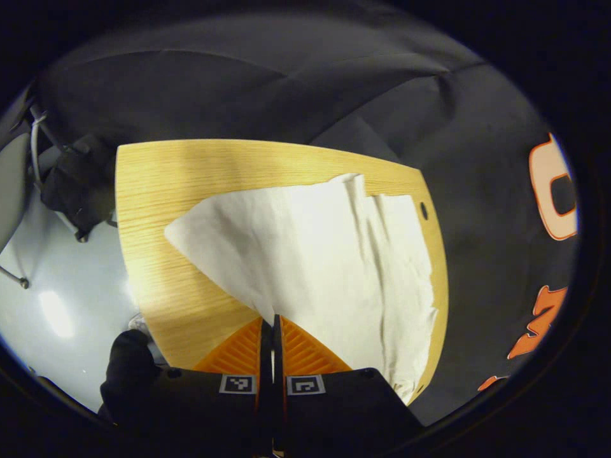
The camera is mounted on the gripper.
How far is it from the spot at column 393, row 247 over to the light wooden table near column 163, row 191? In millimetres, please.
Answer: 314mm.
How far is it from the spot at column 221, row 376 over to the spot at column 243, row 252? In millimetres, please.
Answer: 112mm.
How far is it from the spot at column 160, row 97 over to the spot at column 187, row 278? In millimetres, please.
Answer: 529mm.
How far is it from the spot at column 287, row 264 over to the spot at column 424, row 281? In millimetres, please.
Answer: 348mm.
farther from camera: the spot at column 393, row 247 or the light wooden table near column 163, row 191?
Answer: The spot at column 393, row 247.
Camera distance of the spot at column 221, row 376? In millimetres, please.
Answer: 56mm.
